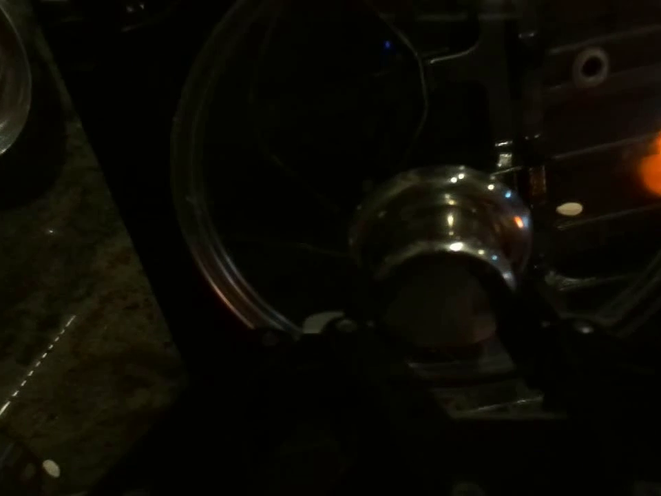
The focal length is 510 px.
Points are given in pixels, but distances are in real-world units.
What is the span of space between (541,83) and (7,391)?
1.601 feet

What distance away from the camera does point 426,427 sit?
8.3 cm

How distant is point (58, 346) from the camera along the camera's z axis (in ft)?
1.390

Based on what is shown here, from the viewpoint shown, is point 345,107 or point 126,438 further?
point 126,438

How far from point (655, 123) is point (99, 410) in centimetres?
49.2

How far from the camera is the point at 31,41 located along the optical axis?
325mm

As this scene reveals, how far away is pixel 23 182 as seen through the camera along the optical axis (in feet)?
1.198

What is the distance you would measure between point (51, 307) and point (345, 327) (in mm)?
365

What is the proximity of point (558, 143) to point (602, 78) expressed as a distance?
0.155 feet

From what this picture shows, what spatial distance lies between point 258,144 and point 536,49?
0.184 meters

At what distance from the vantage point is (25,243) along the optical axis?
1.263 feet

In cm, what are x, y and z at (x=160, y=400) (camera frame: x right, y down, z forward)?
(-15.2, 13.6, 45.3)

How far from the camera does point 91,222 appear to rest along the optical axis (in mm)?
379

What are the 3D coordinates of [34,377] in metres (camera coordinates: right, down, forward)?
(-0.253, 0.111, 0.436)

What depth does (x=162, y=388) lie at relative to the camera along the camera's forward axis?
17.59 inches

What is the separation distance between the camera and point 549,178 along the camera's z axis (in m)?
0.342

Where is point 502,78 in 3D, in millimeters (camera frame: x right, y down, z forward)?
(110, -108, 321)

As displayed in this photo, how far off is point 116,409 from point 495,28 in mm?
430

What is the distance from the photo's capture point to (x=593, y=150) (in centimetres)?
33.5

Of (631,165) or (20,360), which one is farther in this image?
(20,360)

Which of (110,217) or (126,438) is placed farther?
(126,438)
